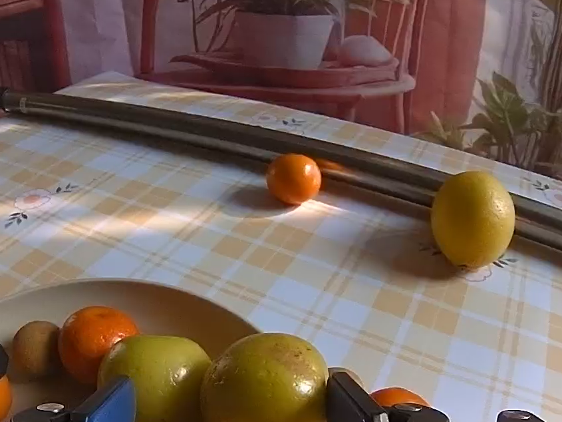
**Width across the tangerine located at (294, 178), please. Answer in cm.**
3.8

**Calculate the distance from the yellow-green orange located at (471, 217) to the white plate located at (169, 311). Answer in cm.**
17.9

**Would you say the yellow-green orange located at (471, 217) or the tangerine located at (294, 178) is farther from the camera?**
tangerine

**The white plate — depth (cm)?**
23.8

